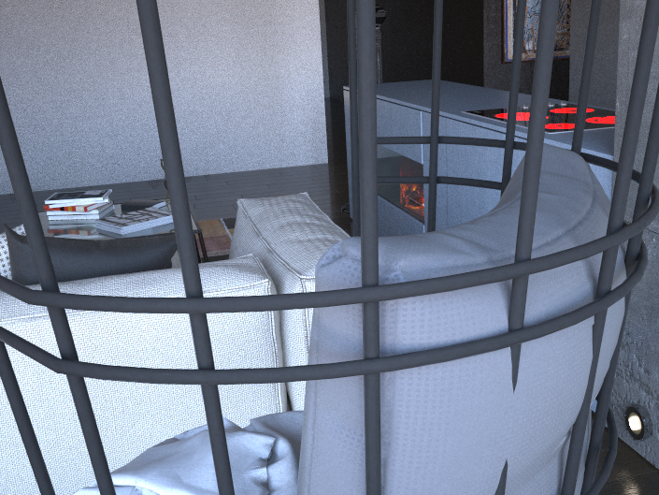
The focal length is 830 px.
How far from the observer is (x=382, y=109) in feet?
14.4

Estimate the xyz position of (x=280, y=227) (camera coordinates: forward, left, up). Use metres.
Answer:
(2.54, 0.15, 0.06)

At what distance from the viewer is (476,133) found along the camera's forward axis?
324cm

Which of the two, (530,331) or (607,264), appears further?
(607,264)

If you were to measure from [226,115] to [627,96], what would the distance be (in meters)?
5.19

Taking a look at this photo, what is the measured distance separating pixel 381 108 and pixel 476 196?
4.06 feet

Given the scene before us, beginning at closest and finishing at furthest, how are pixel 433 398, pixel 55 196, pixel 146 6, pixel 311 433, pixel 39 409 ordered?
pixel 146 6 < pixel 433 398 < pixel 311 433 < pixel 39 409 < pixel 55 196

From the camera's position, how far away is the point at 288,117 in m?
7.21

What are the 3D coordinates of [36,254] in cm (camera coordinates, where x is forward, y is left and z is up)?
(61, 21, -1)

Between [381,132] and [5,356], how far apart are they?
3823mm

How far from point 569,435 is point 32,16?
6581 mm

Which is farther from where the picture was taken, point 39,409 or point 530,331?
point 39,409

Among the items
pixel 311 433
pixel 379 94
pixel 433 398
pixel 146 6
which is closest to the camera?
pixel 146 6

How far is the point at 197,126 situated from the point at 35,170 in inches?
53.3

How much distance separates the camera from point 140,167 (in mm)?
7008

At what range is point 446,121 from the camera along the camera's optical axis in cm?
353

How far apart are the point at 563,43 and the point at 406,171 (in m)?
4.13

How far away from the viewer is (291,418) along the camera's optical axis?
112 cm

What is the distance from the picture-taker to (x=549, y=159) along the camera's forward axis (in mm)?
946

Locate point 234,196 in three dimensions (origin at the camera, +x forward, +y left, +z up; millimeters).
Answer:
(6199, 707, 375)

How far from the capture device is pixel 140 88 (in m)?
6.85

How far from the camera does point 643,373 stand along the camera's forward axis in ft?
7.52
